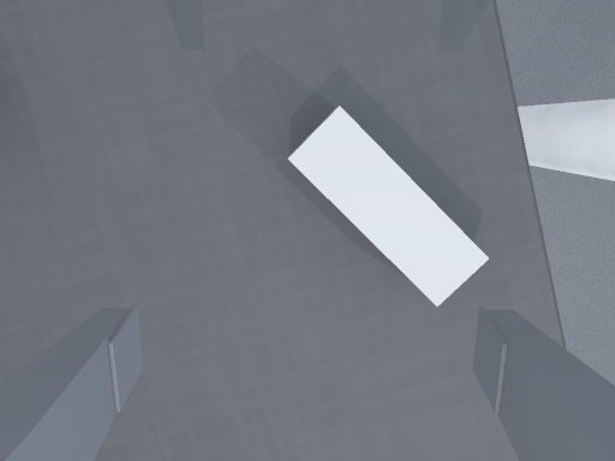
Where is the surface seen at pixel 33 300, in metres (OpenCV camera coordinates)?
(-0.128, 0.033, 0.268)

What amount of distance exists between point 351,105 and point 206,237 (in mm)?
88

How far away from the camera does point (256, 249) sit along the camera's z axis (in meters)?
0.264

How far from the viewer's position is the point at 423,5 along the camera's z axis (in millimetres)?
244

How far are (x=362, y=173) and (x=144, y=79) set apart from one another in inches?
4.09

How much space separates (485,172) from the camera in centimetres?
25.7

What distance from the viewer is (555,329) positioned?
0.271 metres

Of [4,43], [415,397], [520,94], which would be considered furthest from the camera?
[520,94]

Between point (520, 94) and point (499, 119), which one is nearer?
point (499, 119)

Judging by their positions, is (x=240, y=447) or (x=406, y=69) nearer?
(x=406, y=69)

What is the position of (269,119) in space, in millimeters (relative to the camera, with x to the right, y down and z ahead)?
(-17, -49, 253)

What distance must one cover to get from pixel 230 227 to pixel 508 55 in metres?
0.887

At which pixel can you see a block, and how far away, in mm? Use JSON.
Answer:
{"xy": [387, 207], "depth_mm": 235}

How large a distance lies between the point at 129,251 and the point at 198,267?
0.107 ft

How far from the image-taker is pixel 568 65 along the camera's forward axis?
1.004m

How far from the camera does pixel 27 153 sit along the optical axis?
25.6 cm

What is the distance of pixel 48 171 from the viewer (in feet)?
0.844

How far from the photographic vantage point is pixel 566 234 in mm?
1059
